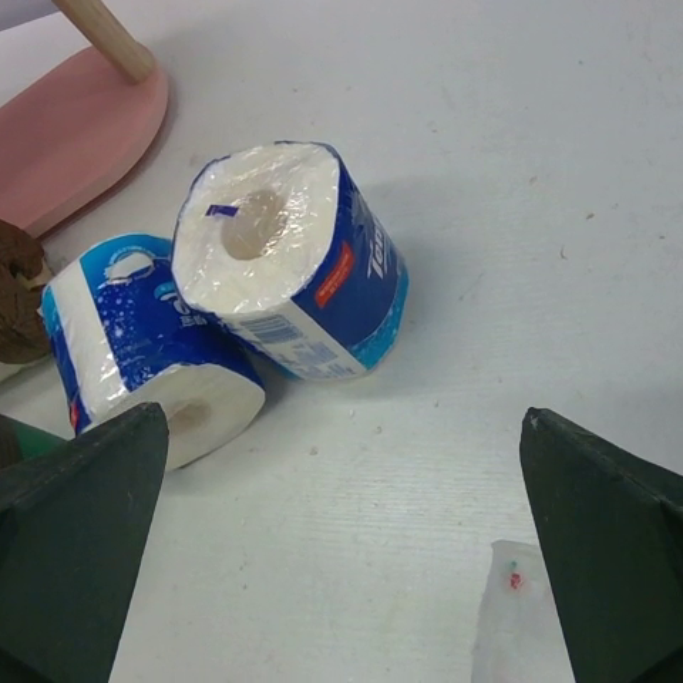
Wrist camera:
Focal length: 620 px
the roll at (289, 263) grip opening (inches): 4
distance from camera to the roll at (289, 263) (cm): 30
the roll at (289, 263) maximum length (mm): 144
